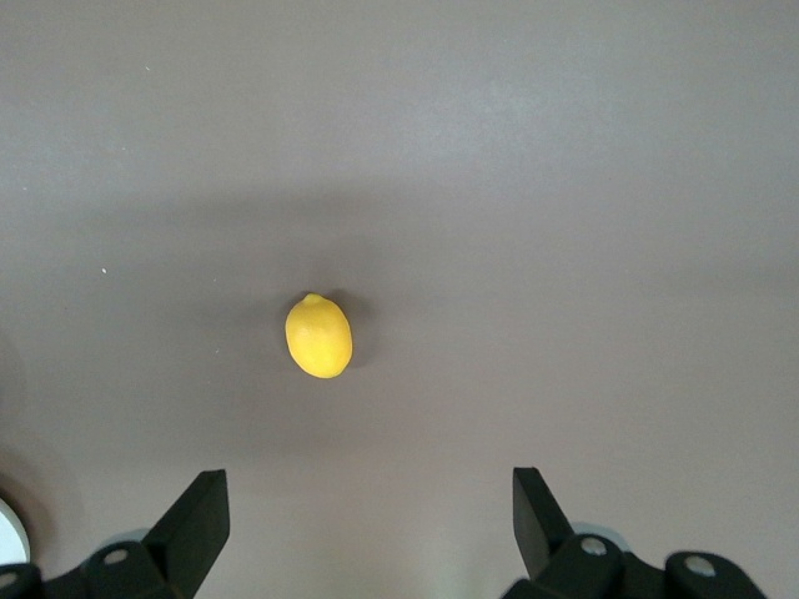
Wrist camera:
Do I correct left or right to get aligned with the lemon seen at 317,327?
left
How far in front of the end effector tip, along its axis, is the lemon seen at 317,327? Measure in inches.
Approx. 12.7 in.
